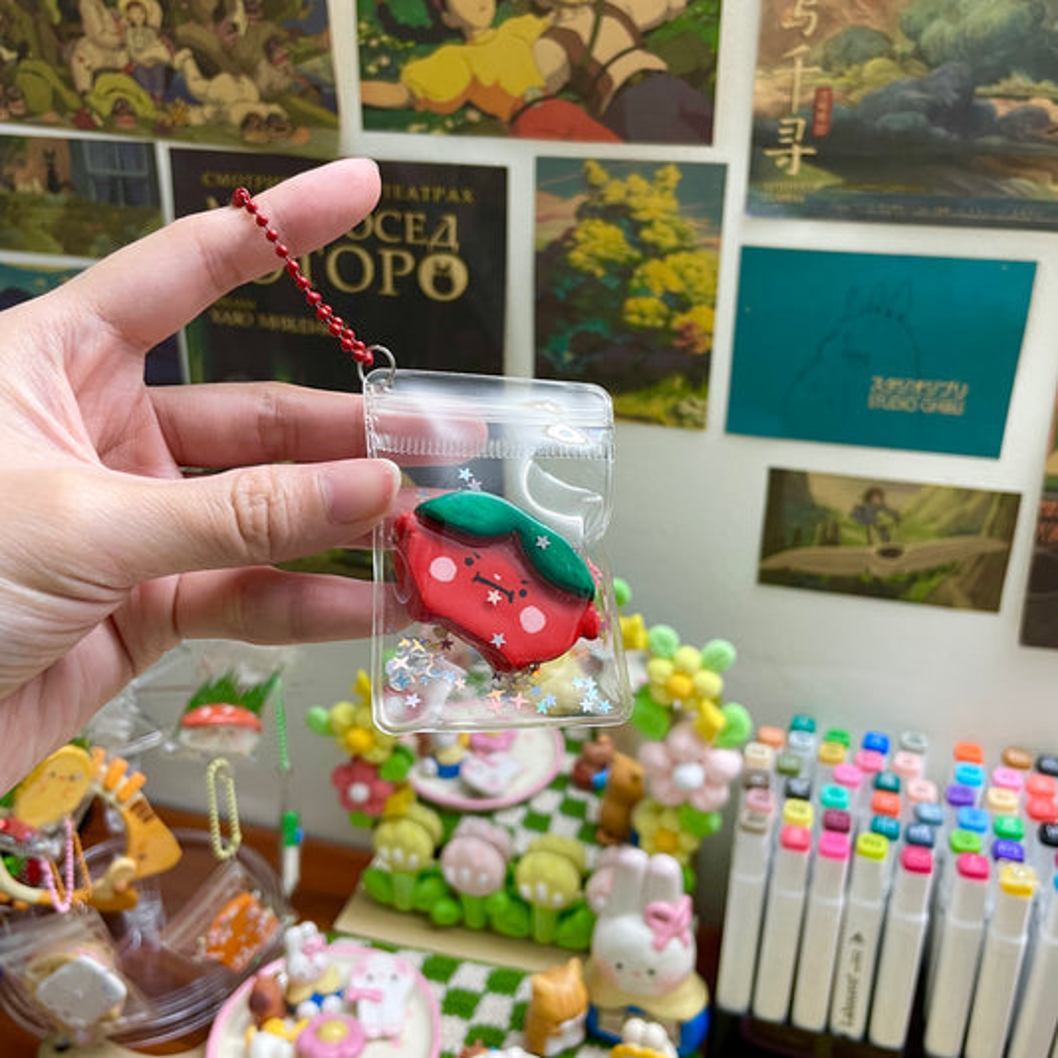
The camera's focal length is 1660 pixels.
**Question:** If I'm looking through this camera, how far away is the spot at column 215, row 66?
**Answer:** about 0.743 m

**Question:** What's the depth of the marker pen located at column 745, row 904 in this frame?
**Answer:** about 0.722 m

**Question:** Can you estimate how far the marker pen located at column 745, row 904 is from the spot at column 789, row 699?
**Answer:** about 0.112 m

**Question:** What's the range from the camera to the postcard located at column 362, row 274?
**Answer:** about 0.760 m

